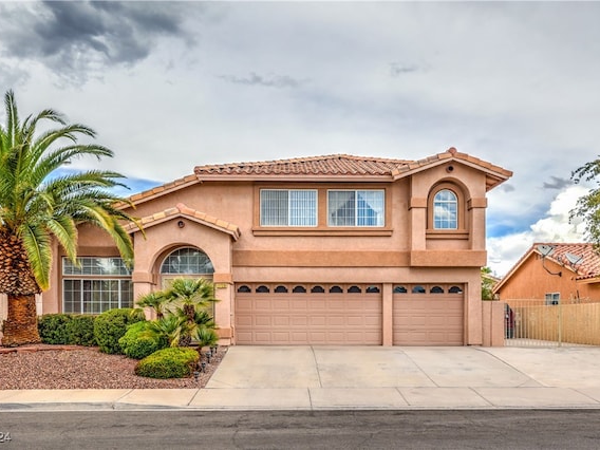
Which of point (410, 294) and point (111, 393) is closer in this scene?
point (111, 393)

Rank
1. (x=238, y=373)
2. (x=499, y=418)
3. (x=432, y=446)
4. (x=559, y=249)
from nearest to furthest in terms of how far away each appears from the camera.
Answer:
(x=432, y=446), (x=499, y=418), (x=238, y=373), (x=559, y=249)

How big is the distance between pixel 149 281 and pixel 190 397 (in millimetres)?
7678

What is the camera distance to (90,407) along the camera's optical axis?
12212mm

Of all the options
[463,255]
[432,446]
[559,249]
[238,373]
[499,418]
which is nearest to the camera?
[432,446]

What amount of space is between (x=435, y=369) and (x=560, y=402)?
168 inches

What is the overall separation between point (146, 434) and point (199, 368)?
5961mm

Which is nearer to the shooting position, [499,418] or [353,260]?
[499,418]

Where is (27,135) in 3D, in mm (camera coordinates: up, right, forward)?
(2639, -8044, 17264)

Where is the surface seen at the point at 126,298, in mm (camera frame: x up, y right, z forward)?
(-2673, -6325, 21311)

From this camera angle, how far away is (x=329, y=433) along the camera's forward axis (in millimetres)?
10253

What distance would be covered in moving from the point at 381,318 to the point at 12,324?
40.0 feet

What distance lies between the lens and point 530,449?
9364mm

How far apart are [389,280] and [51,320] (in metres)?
11.4

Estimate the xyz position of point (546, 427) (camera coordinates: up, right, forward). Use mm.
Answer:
(-3703, 4514, 10856)

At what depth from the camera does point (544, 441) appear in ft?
32.4

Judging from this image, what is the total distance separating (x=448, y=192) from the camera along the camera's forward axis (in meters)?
21.6

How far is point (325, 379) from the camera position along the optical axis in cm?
1548

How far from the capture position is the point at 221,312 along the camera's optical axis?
20111 mm

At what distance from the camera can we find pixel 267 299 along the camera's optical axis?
21.3 m

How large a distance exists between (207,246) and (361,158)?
825 cm

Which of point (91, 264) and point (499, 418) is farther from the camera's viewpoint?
point (91, 264)

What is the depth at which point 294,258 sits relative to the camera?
2128 cm
